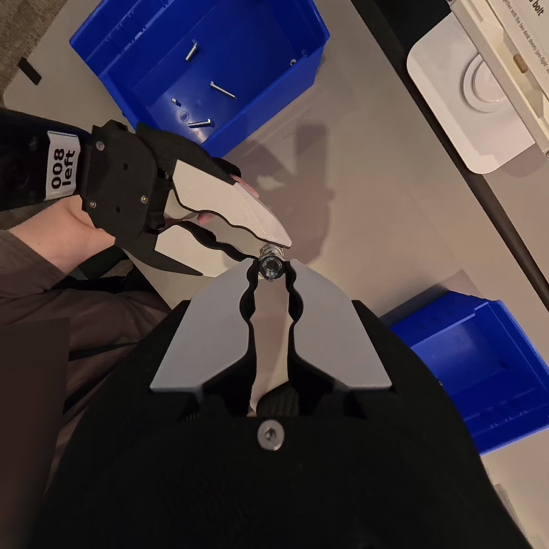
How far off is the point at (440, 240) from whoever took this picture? approx. 39.9 cm
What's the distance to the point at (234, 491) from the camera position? approx. 4.2 cm
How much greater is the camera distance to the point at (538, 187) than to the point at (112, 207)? approx. 20.1 cm
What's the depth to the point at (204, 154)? approx. 14.6 cm
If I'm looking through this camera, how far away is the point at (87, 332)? approx. 40.7 cm
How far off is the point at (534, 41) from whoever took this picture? approx. 21.3 cm
